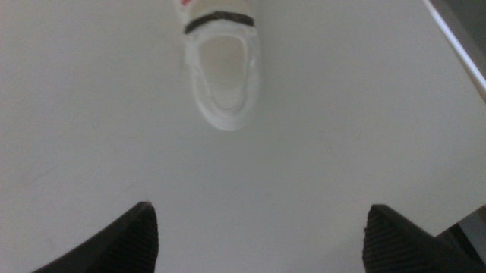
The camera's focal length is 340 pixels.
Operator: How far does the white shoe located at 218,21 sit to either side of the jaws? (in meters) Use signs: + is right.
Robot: -0.021
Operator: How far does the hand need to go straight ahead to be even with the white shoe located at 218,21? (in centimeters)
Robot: 9.6
